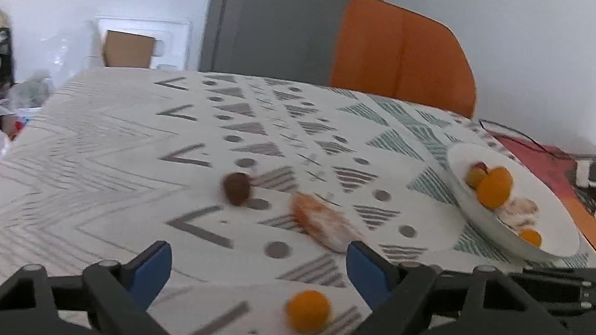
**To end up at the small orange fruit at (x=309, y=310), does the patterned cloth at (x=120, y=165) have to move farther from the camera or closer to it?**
closer

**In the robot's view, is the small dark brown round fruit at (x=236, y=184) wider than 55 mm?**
nope

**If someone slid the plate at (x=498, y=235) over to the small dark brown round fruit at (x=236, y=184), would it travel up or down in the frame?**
up

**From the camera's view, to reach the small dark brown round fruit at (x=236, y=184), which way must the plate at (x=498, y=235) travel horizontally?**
left

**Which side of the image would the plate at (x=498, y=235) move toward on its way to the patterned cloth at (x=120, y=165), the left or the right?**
left

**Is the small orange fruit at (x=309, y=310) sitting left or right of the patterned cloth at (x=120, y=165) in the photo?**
right

